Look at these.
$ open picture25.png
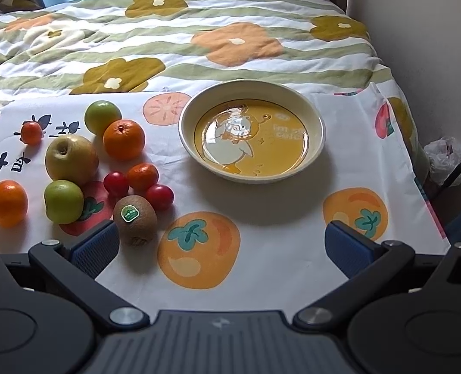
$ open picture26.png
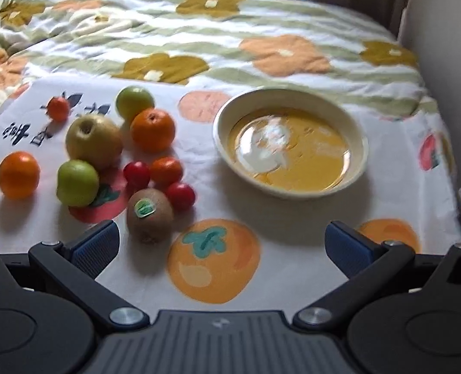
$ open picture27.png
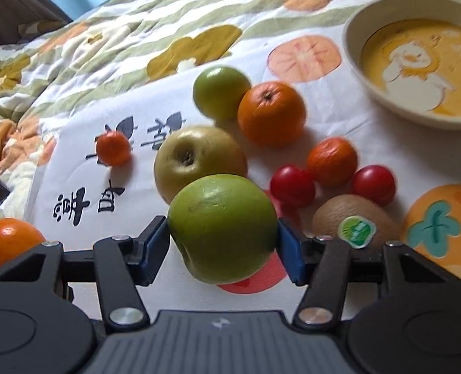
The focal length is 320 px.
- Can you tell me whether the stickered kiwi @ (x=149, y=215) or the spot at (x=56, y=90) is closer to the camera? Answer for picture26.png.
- The stickered kiwi @ (x=149, y=215), it seems.
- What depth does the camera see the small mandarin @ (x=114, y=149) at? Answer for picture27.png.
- 31.5 centimeters or so.
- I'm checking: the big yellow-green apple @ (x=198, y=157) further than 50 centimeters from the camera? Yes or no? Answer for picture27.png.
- No
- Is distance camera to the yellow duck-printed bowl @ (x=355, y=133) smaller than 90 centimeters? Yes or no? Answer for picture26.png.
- Yes
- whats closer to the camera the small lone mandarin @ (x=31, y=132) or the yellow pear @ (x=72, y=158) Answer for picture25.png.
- The yellow pear sits closer.
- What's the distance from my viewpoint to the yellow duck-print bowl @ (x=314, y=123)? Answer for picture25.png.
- Looks like 44.6 centimeters.
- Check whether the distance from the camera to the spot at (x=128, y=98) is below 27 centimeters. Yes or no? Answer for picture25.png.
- No
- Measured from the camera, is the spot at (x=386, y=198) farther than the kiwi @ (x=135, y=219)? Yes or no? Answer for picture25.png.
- Yes
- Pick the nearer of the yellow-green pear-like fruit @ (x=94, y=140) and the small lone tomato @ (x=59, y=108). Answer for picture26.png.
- The yellow-green pear-like fruit, I think.
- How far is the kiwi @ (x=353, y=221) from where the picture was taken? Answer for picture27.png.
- It's about 18.7 centimeters away.
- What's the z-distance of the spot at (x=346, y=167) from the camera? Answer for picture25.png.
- 42.9 centimeters from the camera.
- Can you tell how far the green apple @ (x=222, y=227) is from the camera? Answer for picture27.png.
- Depth: 12.0 centimeters.
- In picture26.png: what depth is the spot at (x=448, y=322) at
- Roughly 5.1 centimeters.
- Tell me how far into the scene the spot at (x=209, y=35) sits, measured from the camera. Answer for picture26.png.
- Looks like 98.9 centimeters.
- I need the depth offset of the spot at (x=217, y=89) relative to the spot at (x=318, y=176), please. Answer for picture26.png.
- The spot at (x=217, y=89) is 40.4 centimeters farther back.
